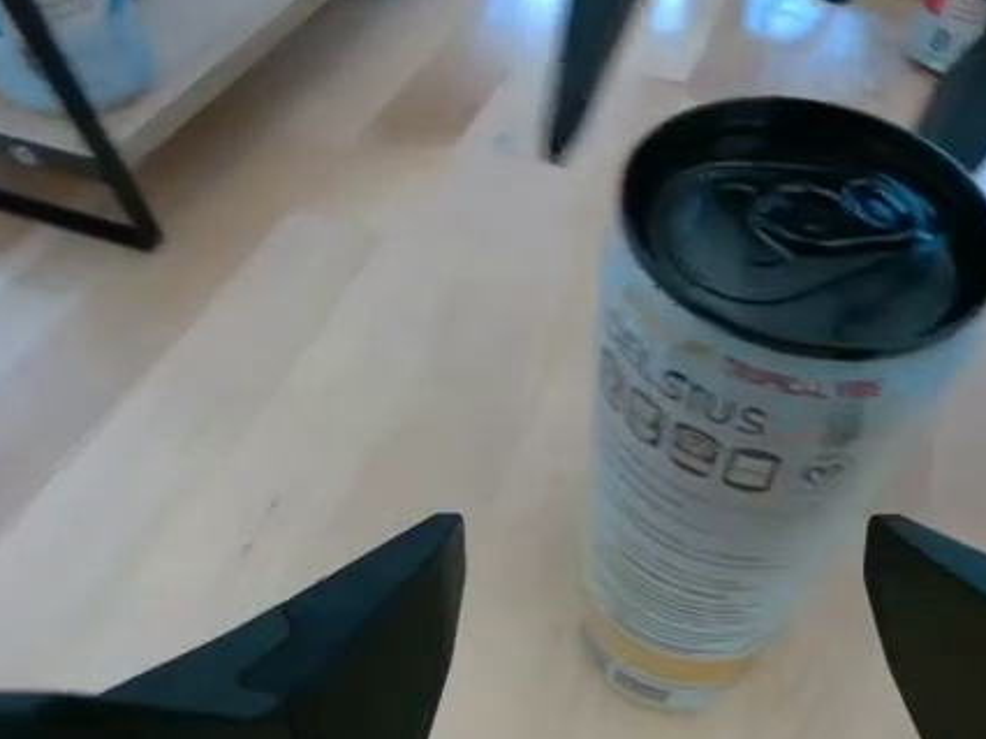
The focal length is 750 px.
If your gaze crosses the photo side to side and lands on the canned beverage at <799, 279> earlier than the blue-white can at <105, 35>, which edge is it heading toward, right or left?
left
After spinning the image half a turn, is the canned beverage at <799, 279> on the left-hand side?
yes
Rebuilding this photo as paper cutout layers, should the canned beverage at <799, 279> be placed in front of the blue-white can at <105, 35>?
yes
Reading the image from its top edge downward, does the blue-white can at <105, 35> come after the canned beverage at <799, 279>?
no
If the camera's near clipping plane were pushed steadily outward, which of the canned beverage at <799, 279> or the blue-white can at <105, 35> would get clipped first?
the canned beverage
